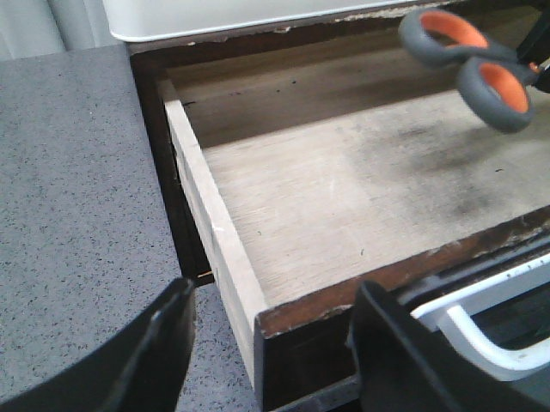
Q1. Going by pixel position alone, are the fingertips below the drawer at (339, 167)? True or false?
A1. True

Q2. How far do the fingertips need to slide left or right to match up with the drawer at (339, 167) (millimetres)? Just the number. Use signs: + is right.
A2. 48

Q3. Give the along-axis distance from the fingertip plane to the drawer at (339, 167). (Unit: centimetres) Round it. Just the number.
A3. 19

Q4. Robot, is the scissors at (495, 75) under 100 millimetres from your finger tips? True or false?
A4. False

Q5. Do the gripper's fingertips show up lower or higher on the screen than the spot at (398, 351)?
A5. Higher

